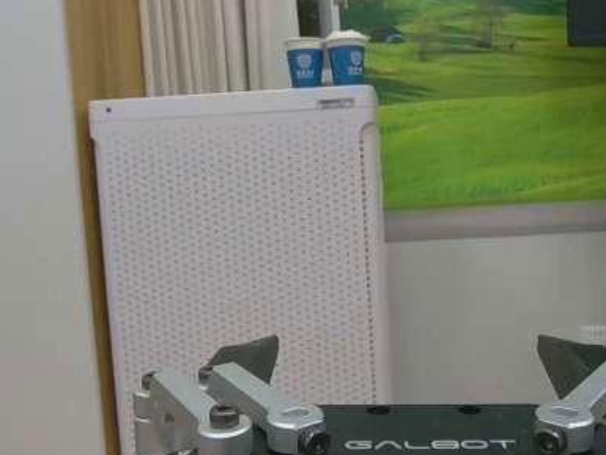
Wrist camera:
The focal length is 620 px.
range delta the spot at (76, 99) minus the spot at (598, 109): -28 cm
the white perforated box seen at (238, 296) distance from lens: 125 cm
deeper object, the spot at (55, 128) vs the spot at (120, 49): the spot at (120, 49)
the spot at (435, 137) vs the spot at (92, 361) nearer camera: the spot at (92, 361)
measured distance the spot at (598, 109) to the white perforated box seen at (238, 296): 104 cm
